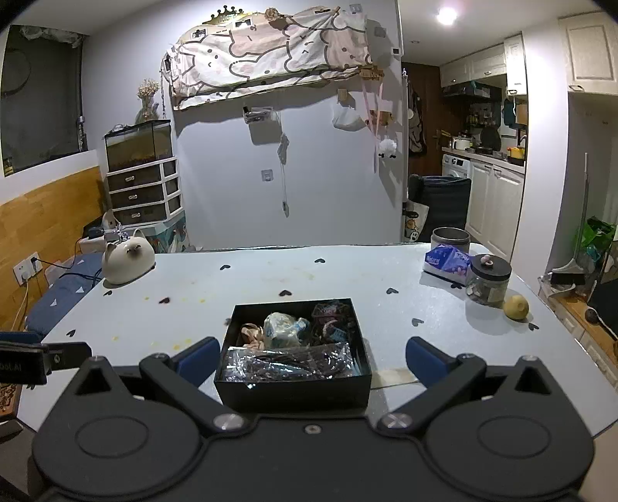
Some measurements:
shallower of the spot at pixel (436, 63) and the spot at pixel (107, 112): The spot at pixel (107, 112)
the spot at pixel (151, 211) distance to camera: 46.5 in
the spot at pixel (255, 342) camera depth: 17.7 in
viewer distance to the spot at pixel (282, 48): 40.2 in
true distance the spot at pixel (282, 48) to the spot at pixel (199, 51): 16.3 in
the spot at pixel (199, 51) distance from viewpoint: 39.7 in
